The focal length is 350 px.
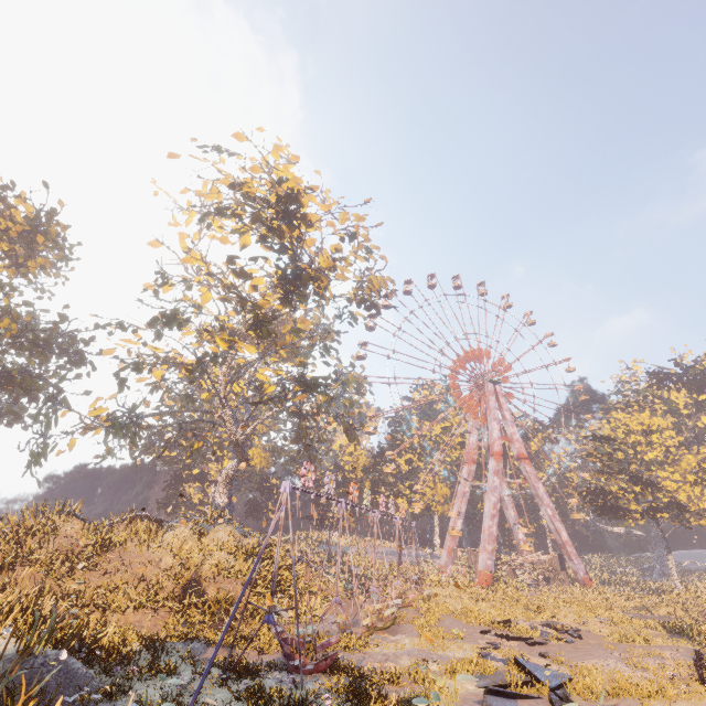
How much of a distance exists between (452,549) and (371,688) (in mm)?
40223

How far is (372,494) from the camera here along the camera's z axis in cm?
5328

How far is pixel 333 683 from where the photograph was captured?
11812 mm

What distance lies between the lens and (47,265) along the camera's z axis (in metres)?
34.1

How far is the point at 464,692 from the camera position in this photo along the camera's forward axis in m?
11.5

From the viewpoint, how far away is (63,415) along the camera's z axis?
1831 cm

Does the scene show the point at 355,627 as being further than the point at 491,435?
No

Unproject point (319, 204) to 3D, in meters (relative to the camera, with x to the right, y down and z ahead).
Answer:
(-2.27, -10.02, 23.84)

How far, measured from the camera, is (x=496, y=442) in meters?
48.5

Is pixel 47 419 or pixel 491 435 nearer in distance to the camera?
pixel 47 419

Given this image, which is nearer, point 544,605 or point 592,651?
point 592,651

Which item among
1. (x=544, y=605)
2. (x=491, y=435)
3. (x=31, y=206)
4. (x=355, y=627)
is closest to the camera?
(x=355, y=627)

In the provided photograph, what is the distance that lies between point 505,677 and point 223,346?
19.5 m

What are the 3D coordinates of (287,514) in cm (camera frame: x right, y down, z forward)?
(-1149, 2828, 6178)

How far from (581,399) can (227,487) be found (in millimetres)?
60574

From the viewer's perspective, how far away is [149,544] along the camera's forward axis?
21.5 metres

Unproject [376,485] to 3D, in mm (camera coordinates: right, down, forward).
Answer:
(3983, 22323, 59281)

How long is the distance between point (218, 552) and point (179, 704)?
41.9 ft

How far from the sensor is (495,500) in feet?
143

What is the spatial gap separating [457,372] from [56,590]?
1943 inches

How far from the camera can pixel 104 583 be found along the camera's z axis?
60.1ft

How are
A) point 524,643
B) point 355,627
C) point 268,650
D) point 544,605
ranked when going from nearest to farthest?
1. point 268,650
2. point 524,643
3. point 355,627
4. point 544,605

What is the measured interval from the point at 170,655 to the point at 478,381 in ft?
165
